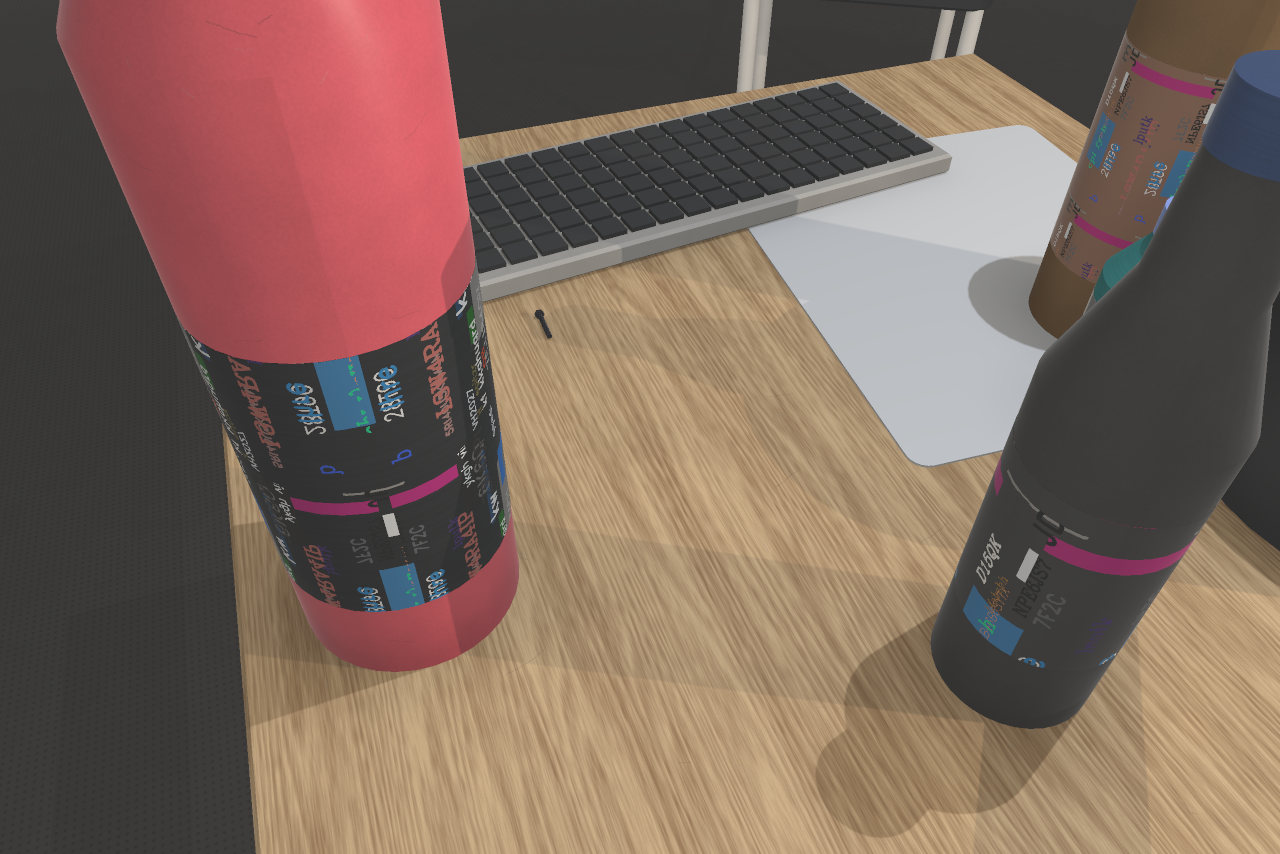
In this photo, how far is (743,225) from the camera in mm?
574

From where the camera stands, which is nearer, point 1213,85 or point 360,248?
point 360,248

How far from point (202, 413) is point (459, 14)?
1683mm

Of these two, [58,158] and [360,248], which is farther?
[58,158]

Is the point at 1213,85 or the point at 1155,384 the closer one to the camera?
the point at 1155,384

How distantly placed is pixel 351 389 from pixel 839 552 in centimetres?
22.7

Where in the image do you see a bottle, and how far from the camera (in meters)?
[1126,434], 0.245 meters

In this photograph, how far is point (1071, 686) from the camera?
12.62 inches

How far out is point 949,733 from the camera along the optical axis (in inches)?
13.36

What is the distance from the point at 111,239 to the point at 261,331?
6.184 ft

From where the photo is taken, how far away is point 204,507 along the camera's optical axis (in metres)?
1.338

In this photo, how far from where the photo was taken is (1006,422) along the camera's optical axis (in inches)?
17.92

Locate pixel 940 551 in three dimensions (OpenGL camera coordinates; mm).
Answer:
(129, -54, -399)

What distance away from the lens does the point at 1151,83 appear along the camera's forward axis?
1.333 ft

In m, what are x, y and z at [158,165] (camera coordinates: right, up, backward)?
(-0.109, 0.059, -0.211)

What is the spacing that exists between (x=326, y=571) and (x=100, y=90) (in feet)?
0.545

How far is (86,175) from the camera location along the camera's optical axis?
79.22 inches

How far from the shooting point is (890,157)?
0.610 m
